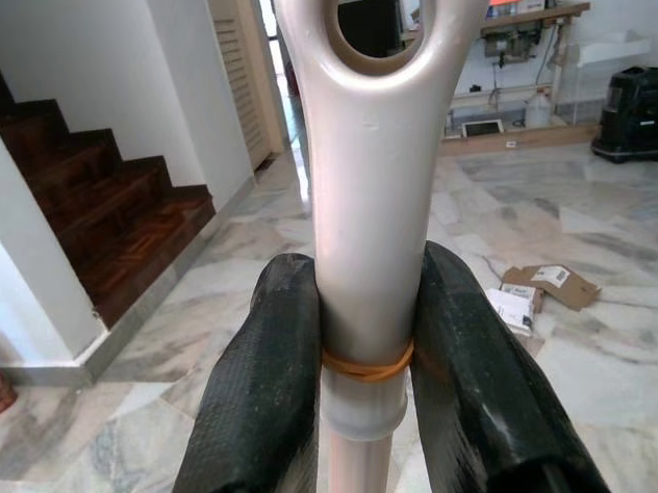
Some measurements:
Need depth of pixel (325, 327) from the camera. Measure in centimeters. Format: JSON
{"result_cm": 8.3}
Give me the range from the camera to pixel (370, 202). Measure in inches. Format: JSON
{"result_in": 2.7}
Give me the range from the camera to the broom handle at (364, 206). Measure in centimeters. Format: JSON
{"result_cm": 6.9}
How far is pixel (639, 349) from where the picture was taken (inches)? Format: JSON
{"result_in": 39.7}
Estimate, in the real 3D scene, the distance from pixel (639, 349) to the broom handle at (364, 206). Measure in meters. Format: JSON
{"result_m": 1.225}
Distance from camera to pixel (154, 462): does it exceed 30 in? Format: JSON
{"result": true}
